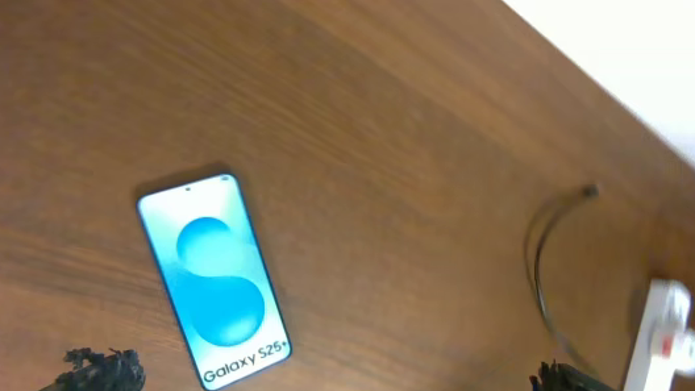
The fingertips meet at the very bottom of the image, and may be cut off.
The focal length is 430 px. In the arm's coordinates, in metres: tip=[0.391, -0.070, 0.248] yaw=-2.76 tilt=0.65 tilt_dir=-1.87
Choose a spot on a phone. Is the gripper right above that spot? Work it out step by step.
Phone: pixel (195, 217)
Going straight down, the gripper lands at: (201, 285)
Gap right in the picture: about -0.006 m
Gap up in the picture: about 0.051 m
Picture right, in the arm's axes = (cos(yaw), sin(yaw)) = (cos(-2.76), sin(-2.76)) = (-0.928, -0.372)
Picture up, in the arm's axes = (-sin(yaw), cos(yaw)) = (0.372, -0.928)
Move = gap right * picture right + gap up * picture up = -0.006 * (-0.928, -0.372) + 0.051 * (0.372, -0.928) = (0.025, -0.045) m
Target = tip + move = (0.391, -0.070) + (0.025, -0.045) = (0.416, -0.115) m
Distance to move = sqrt(0.025^2 + (-0.045)^2) = 0.051 m
Lined up (within 0.02 m)? 0.051 >= 0.02, so no
